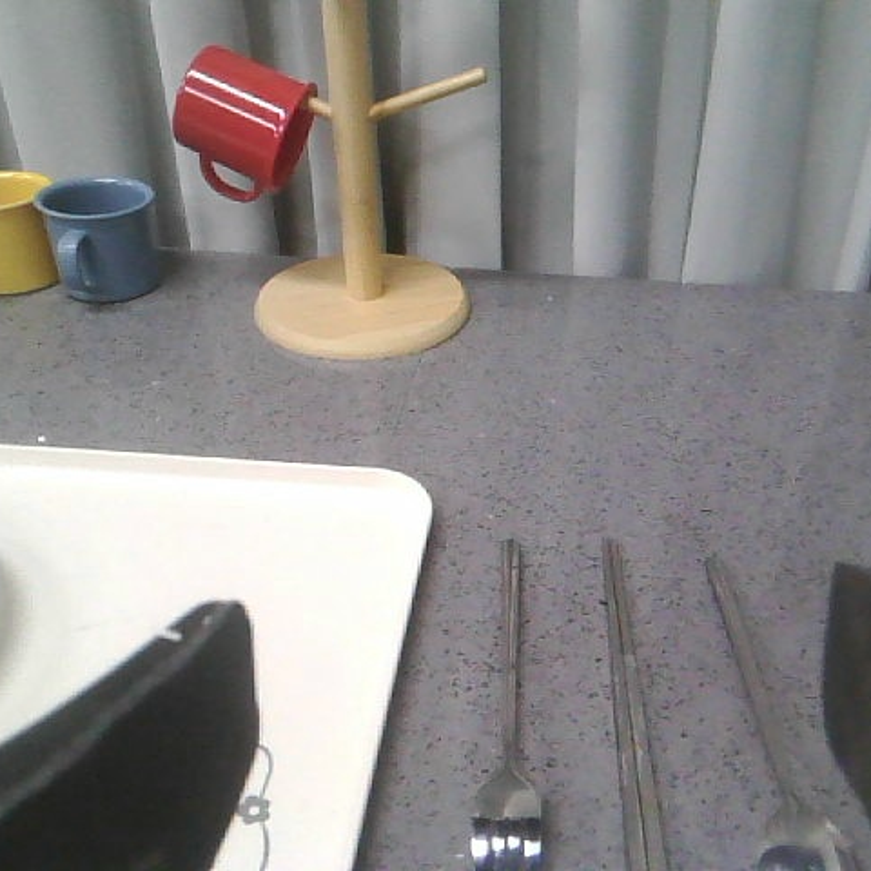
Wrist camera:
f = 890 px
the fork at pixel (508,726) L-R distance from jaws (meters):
left: 0.013
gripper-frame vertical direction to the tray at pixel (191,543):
down
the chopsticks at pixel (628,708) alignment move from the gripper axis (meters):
right: 0.035 and down: 0.167
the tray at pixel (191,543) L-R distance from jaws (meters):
left: 0.166
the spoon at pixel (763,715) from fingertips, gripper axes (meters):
right: 0.089, down: 0.168 and forward: 0.198
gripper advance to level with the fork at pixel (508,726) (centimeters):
18.8
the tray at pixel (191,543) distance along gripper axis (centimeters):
28.0
